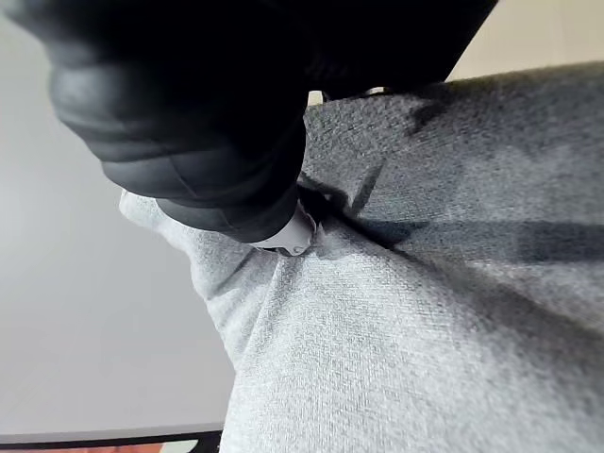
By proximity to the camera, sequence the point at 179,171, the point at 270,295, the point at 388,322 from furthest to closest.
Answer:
the point at 270,295 > the point at 388,322 > the point at 179,171

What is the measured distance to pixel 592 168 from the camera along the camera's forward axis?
64 mm

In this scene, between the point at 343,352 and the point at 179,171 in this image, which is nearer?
the point at 179,171

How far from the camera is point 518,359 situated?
0.206ft

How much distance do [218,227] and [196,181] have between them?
0.023 metres

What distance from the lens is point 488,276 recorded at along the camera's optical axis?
0.265ft

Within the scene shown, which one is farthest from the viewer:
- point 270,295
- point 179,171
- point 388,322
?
point 270,295

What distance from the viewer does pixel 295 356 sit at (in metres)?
0.097

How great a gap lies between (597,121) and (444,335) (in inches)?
2.32

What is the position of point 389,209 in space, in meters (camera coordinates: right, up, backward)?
(0.030, 0.009, -0.090)

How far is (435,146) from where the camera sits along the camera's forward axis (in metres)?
0.083

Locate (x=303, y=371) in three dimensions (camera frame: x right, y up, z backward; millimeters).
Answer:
(3, -43, -92)

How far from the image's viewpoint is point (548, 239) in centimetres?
7.6

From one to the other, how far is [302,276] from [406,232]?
0.041 metres

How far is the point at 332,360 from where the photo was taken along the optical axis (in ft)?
0.284

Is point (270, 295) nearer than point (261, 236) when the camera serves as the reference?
No

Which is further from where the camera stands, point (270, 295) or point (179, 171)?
point (270, 295)

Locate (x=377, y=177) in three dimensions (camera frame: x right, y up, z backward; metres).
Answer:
(0.026, 0.019, -0.091)

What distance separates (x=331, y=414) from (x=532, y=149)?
3.70 inches

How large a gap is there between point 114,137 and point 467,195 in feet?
0.288

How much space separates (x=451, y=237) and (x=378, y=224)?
0.021 m

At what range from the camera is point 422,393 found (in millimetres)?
72

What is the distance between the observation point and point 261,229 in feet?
0.270
